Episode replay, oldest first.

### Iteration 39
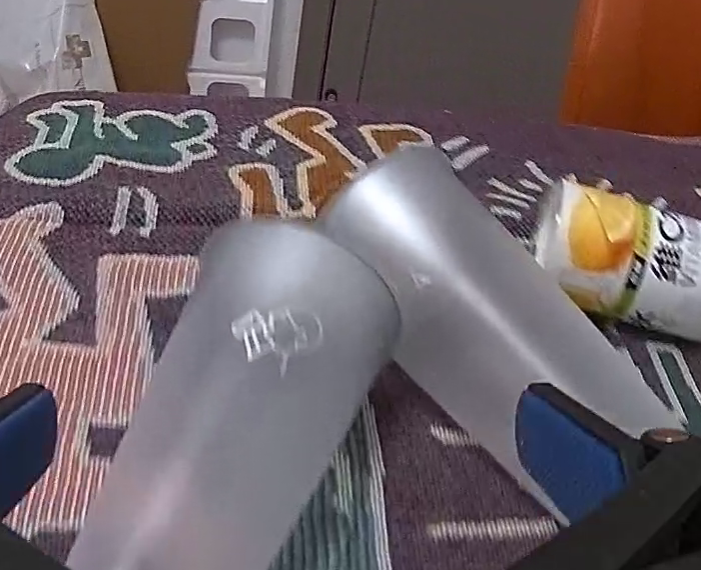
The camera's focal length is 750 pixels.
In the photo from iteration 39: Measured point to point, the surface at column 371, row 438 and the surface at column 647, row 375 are 148 mm apart.

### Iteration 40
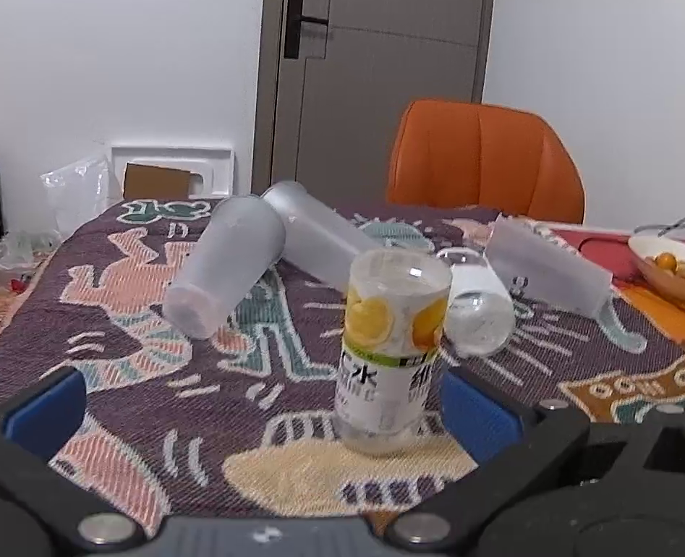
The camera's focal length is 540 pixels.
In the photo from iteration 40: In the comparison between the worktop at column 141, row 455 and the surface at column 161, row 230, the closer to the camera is the worktop at column 141, row 455.

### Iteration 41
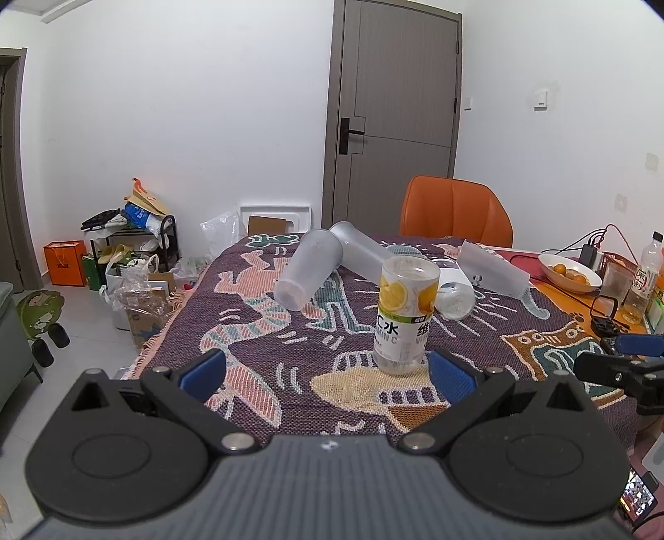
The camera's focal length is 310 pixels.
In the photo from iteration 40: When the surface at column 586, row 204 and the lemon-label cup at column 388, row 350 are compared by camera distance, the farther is the surface at column 586, row 204.
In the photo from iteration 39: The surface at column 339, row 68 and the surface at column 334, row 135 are 1288 mm apart.
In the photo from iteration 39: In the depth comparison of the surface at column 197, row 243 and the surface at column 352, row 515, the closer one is the surface at column 352, row 515.
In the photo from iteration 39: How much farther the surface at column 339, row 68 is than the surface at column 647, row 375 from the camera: 1336 mm.
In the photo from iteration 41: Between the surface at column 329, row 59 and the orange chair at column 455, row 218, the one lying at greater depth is the surface at column 329, row 59.
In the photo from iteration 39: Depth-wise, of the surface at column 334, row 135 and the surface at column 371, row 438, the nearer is the surface at column 371, row 438.
